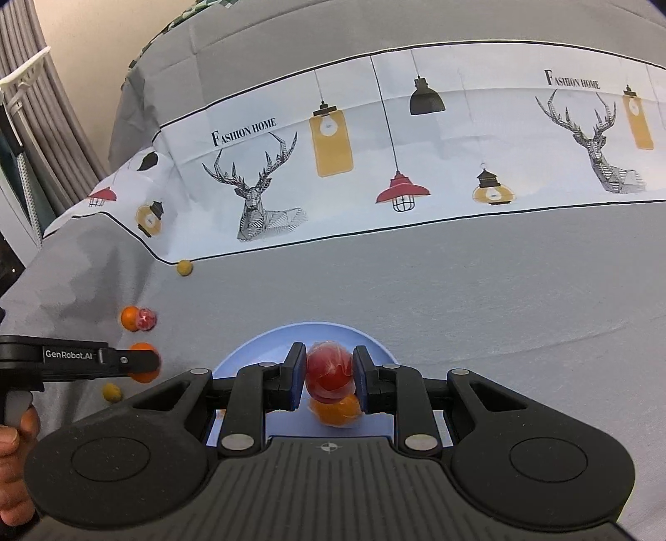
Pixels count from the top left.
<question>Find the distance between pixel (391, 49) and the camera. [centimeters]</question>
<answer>39.6 cm.</answer>
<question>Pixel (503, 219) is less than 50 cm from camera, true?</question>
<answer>Yes.</answer>
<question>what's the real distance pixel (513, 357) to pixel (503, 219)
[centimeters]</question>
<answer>20.4 cm.</answer>
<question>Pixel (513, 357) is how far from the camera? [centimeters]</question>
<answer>23.2 cm.</answer>
